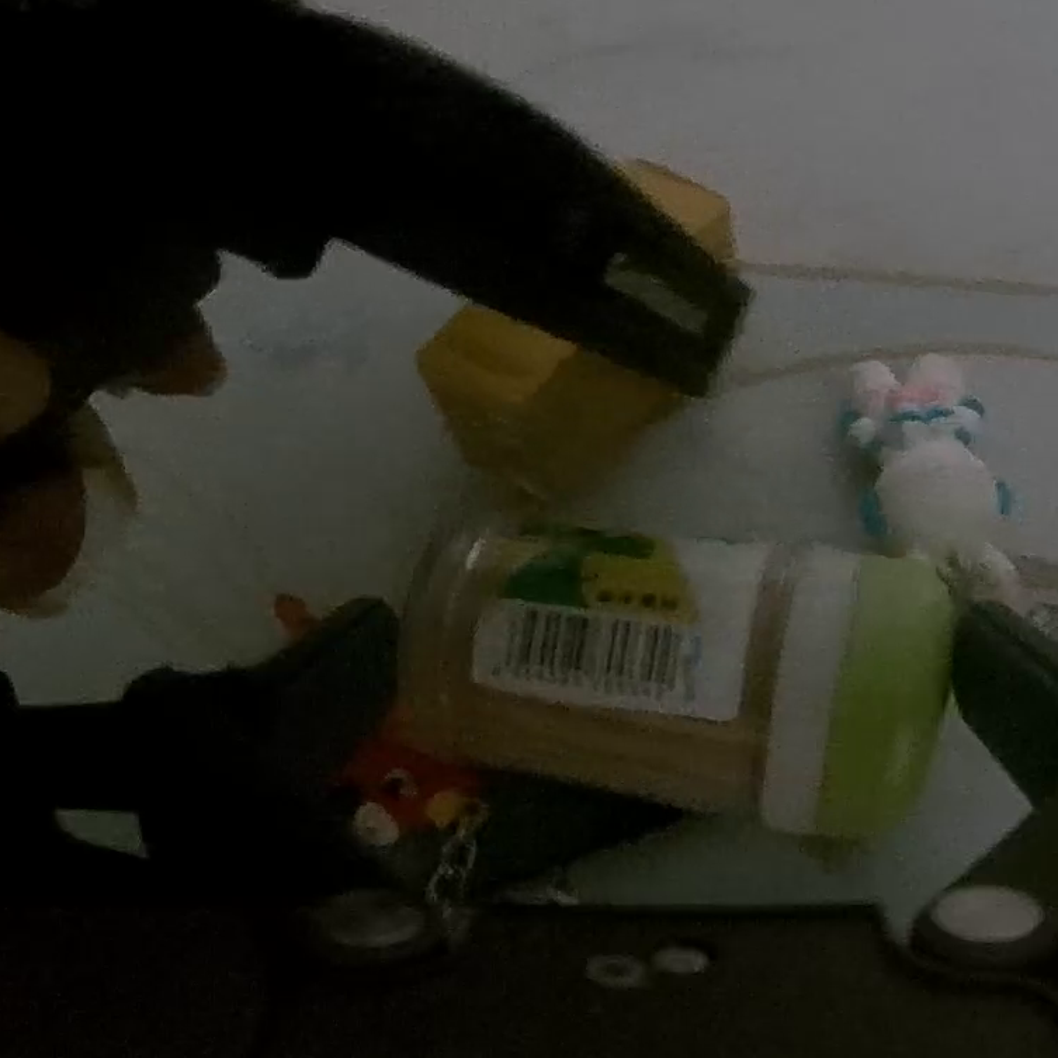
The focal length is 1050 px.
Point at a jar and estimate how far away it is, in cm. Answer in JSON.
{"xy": [715, 677], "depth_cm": 13.8}
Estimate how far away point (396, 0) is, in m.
0.356
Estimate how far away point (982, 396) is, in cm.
22.1
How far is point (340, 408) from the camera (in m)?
0.236
